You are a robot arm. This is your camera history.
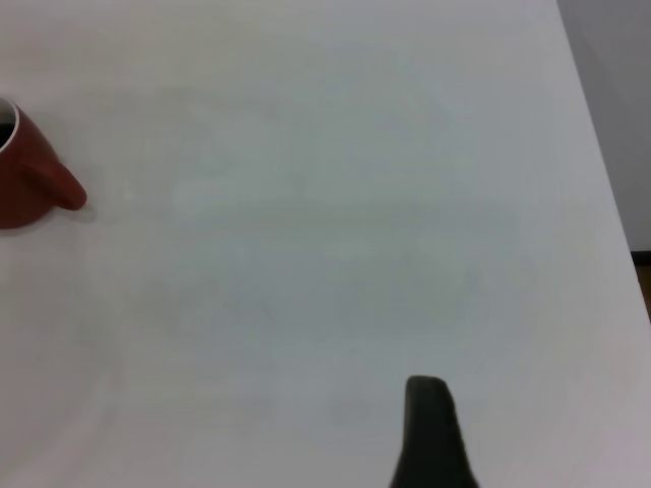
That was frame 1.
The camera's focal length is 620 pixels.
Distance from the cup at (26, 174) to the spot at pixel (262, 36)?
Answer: Around 286 mm.
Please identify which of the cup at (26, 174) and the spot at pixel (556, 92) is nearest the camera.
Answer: The cup at (26, 174).
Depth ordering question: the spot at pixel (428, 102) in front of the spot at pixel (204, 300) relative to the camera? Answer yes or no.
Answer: No.
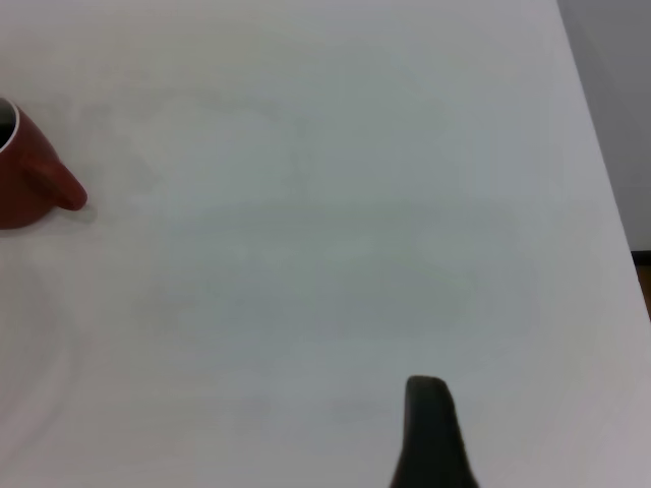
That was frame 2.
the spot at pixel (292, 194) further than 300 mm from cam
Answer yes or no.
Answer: Yes.
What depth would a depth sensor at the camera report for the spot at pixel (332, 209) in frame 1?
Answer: Around 556 mm.
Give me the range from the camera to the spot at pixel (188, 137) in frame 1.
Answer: Around 592 mm.
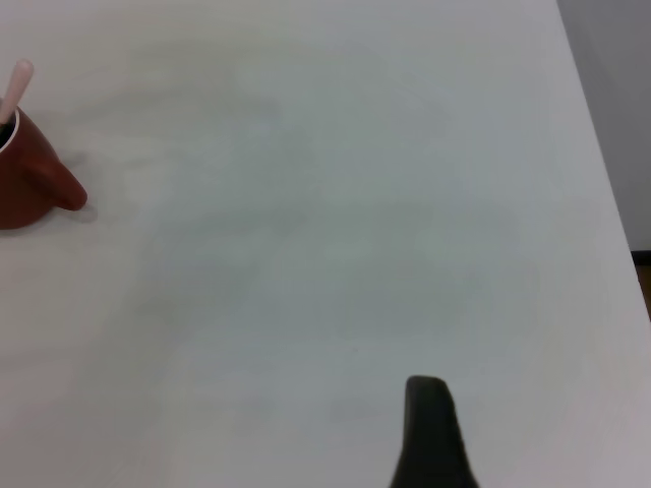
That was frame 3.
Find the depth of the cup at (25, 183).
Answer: Around 512 mm.
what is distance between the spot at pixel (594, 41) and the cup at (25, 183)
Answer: Around 764 mm.
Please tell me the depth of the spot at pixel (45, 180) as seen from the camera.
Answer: Around 514 mm.
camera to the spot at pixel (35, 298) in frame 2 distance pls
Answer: Around 508 mm.
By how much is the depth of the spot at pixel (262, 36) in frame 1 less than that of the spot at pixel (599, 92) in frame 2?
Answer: 313 mm.
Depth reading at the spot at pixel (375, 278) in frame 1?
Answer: Around 524 mm.
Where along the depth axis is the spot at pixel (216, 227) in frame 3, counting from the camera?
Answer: Around 544 mm.
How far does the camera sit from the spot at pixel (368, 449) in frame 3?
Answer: Around 454 mm.
